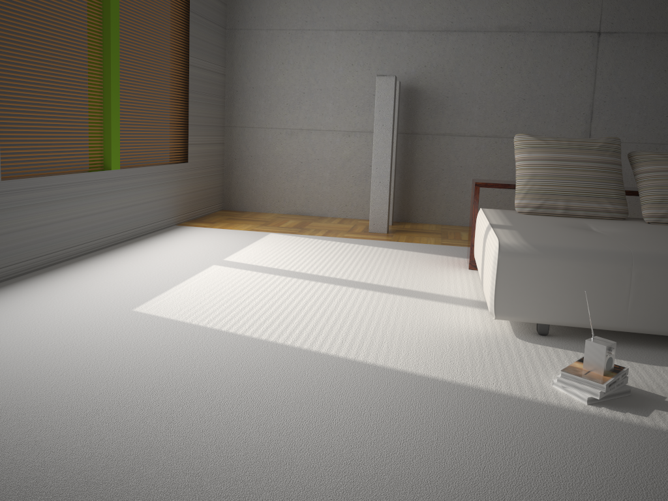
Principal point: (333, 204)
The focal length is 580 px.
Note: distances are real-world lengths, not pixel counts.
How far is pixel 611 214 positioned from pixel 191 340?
305 centimetres

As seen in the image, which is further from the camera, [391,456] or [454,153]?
[454,153]

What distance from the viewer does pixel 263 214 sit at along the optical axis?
728 cm

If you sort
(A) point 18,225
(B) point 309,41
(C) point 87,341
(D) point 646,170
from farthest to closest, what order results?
(B) point 309,41, (D) point 646,170, (A) point 18,225, (C) point 87,341

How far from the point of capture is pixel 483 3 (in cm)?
671

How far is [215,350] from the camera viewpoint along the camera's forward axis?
277 cm

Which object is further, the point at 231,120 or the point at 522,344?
the point at 231,120

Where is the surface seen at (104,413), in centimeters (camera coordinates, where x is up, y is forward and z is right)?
(-77, 212, -85)

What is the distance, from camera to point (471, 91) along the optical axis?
684cm

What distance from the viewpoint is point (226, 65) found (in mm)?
7355

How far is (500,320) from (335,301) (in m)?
1.01

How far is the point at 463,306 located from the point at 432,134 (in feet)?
12.0

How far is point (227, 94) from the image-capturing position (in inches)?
291

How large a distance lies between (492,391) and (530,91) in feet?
16.5

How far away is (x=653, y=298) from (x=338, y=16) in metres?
5.17

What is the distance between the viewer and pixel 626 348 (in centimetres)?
303

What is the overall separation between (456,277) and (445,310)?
35.1 inches

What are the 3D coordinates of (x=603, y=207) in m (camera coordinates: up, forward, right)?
(-0.02, 4.14, 1.94)

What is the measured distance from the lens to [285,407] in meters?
2.23

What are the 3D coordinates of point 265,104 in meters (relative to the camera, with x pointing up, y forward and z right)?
(1.26, 7.32, -0.87)

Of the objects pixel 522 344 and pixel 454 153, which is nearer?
pixel 522 344

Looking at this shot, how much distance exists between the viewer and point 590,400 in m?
2.36

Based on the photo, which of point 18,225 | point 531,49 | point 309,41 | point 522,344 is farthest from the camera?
point 309,41
